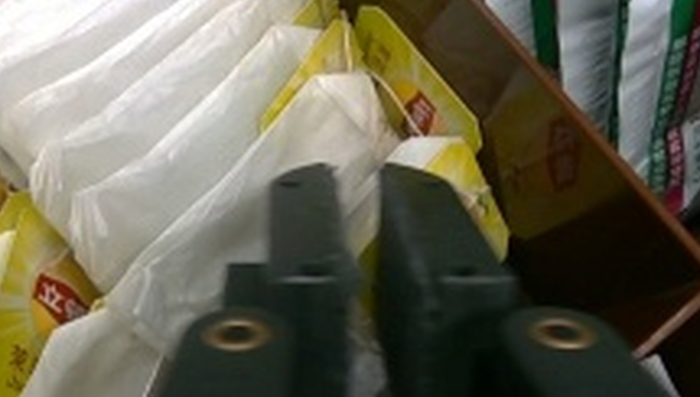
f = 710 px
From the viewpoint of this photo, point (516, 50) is 4.0 in away.
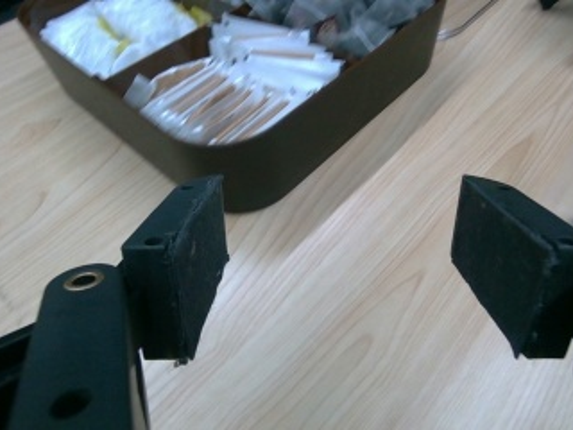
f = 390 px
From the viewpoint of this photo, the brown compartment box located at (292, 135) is 8.9 in away.
